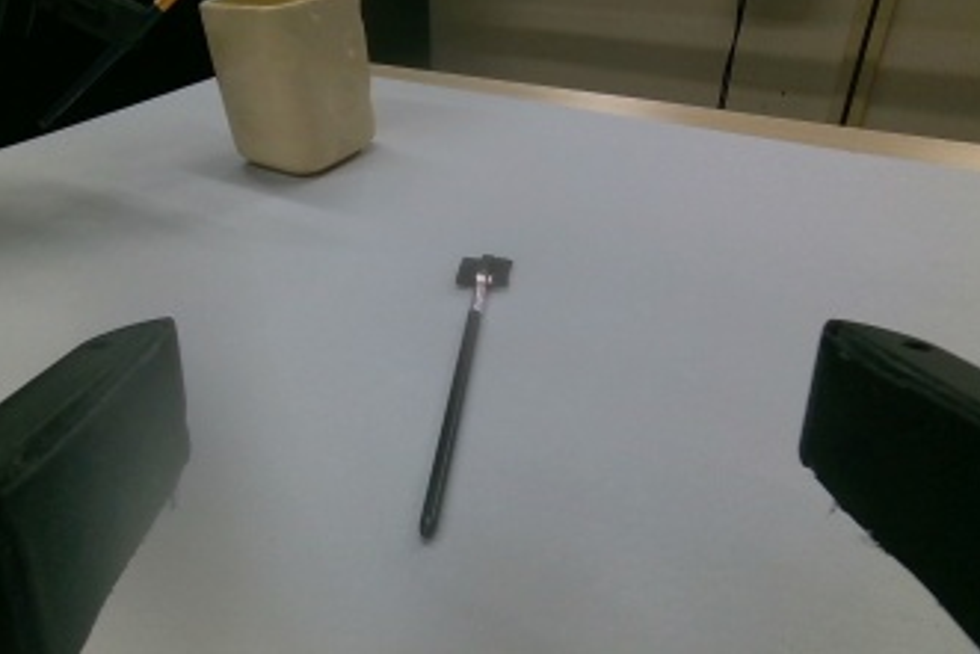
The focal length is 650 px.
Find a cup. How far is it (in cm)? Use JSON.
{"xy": [285, 31], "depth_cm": 38.1}
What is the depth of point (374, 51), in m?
1.347
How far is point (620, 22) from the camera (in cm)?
150.4
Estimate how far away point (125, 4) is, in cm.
35.7
